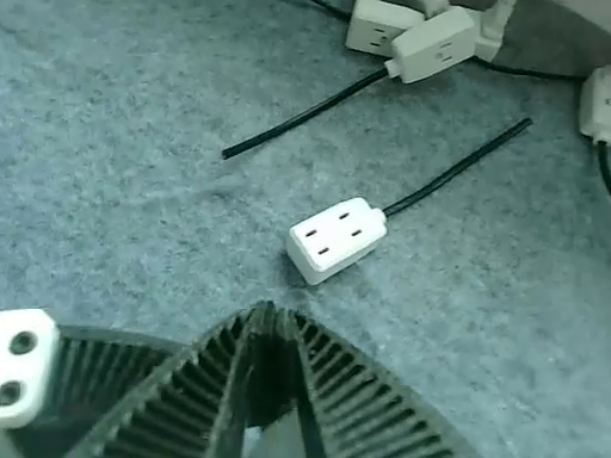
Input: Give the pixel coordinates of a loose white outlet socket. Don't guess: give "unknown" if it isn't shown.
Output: (x=337, y=241)
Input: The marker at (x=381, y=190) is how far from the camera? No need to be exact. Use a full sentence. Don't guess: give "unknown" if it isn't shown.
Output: unknown
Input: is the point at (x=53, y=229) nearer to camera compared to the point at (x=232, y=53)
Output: yes
